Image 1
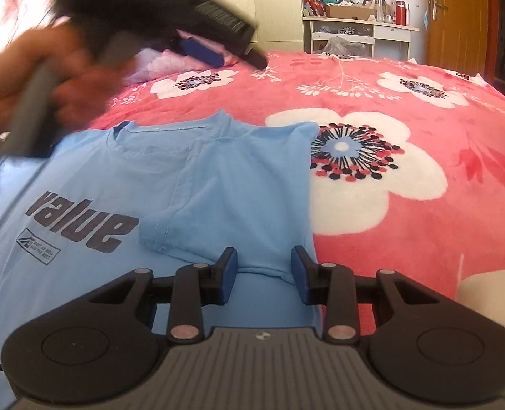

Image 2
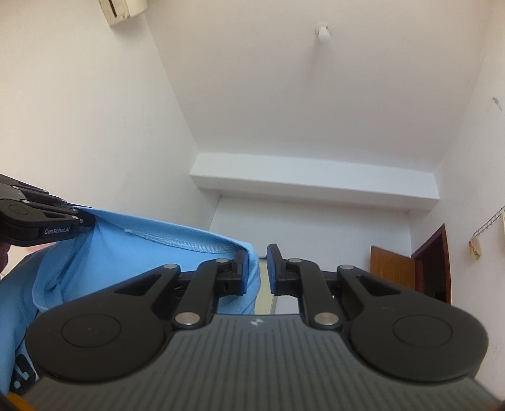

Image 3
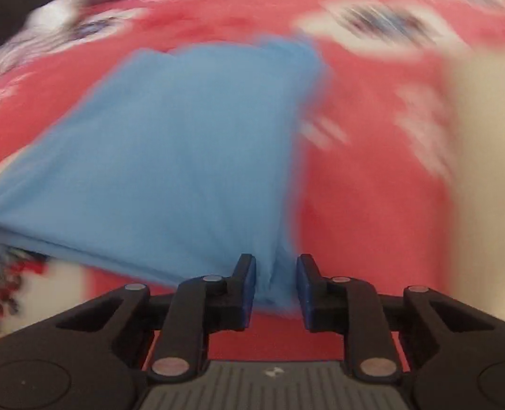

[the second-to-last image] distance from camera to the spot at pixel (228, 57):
1682 millimeters
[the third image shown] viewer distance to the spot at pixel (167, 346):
65 millimeters
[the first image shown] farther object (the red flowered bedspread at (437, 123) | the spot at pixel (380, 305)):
the red flowered bedspread at (437, 123)
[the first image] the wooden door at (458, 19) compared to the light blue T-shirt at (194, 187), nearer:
the light blue T-shirt
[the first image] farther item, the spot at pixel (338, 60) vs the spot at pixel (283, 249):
the spot at pixel (338, 60)
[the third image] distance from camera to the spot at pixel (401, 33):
412 millimeters
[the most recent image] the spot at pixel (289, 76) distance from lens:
285 millimeters
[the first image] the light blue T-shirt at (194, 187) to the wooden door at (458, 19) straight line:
2403 millimeters
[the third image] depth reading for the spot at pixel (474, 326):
65 millimeters
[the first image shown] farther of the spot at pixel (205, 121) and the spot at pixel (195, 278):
the spot at pixel (205, 121)
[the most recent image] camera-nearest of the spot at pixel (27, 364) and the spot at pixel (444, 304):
the spot at pixel (27, 364)
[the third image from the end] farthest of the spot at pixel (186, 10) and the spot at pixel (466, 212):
the spot at pixel (466, 212)
